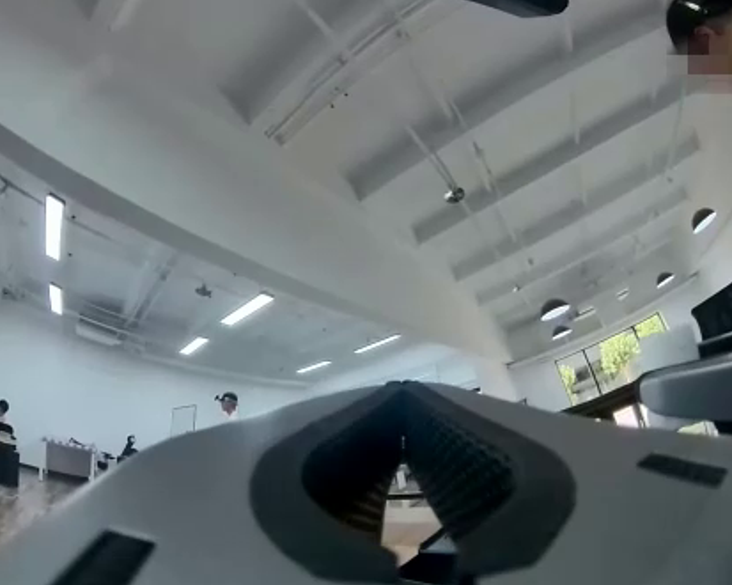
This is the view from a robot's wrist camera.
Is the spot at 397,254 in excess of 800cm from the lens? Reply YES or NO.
NO
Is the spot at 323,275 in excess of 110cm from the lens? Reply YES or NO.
YES
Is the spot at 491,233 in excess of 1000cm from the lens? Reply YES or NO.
NO
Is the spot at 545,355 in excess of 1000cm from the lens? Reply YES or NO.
NO
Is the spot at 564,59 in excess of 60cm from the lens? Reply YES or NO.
YES
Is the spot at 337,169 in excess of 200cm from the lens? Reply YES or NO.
YES
